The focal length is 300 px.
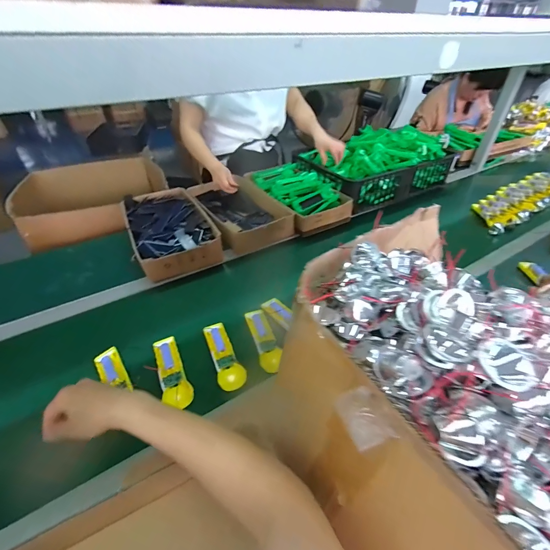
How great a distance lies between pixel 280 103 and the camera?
3.643 ft

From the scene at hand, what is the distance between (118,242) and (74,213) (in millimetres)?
429

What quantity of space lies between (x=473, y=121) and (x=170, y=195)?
5.527 feet

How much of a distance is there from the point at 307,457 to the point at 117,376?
0.382 meters

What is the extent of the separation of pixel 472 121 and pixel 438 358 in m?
1.884

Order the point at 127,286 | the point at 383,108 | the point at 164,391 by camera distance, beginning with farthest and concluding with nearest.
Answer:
1. the point at 383,108
2. the point at 127,286
3. the point at 164,391

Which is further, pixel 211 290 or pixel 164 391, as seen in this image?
pixel 211 290

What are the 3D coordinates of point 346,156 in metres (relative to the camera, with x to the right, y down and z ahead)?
(0.288, -0.480, 1.193)

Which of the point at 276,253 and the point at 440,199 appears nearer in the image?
the point at 276,253

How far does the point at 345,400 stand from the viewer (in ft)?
0.886

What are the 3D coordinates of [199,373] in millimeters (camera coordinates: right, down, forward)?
(-146, 190, 568)

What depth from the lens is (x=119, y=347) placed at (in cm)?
64.4

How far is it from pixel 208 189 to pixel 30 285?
64.5 centimetres

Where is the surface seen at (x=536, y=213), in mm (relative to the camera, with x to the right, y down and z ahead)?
(928, -218, 1045)

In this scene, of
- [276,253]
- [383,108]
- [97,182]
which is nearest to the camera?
[276,253]

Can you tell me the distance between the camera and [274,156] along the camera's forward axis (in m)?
1.241

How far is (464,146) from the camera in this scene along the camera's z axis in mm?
1346

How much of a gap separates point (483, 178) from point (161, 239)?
151.3cm

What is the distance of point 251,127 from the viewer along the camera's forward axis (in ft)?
3.694

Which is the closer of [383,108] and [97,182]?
[97,182]

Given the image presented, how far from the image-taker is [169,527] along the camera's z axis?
1.302ft

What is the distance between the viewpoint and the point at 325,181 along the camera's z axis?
1.082 metres

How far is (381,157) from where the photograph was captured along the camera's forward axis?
1088 mm
